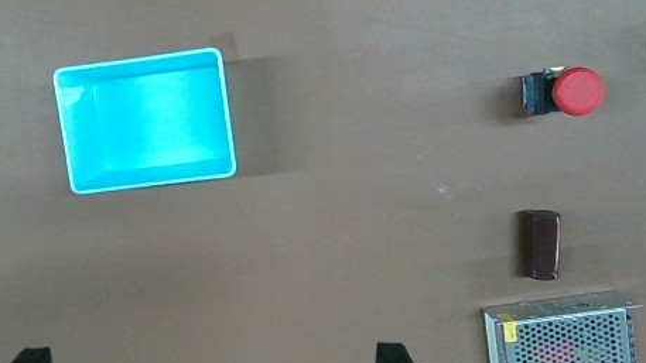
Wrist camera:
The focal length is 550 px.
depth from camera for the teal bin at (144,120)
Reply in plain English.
From where the picture was taken, the teal bin at (144,120) is about 0.529 m away.
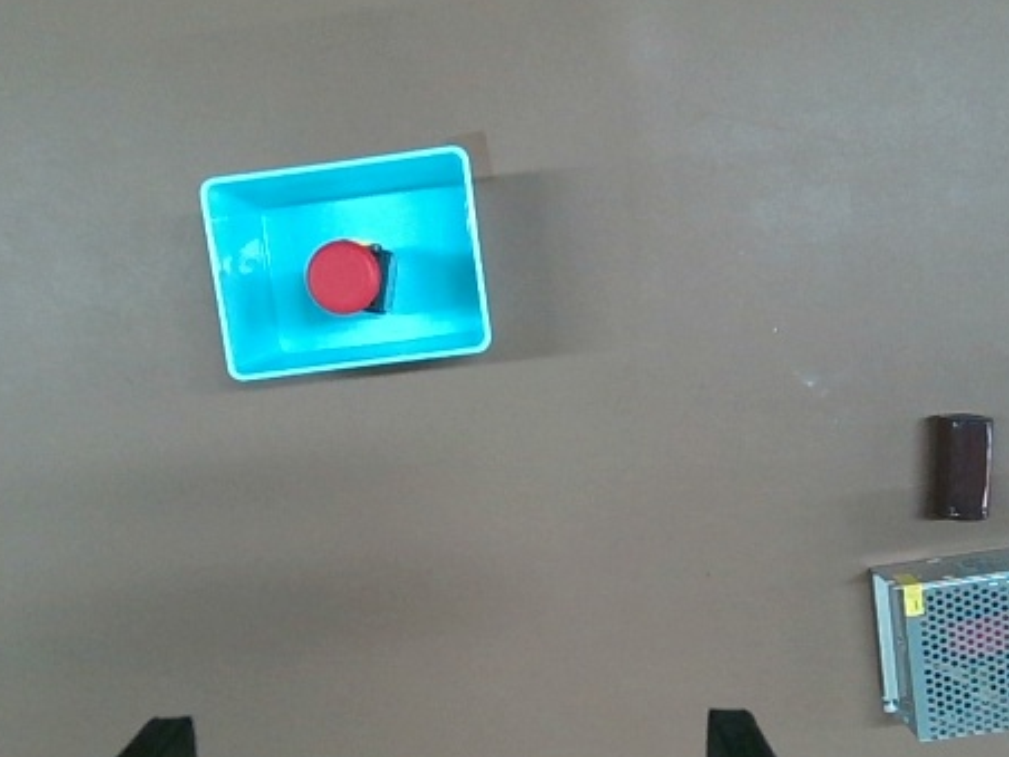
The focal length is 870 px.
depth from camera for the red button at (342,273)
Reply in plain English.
From where the picture was taken, the red button at (342,273) is about 0.447 m away.
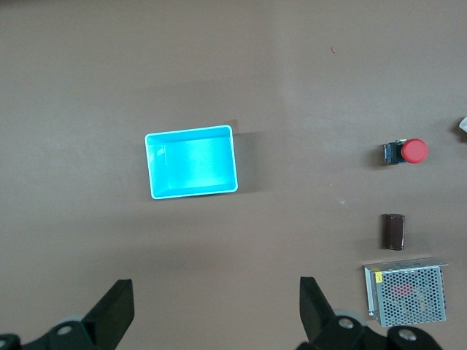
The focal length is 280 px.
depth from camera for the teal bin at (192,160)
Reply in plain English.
From where the picture was taken, the teal bin at (192,160) is about 0.530 m away.
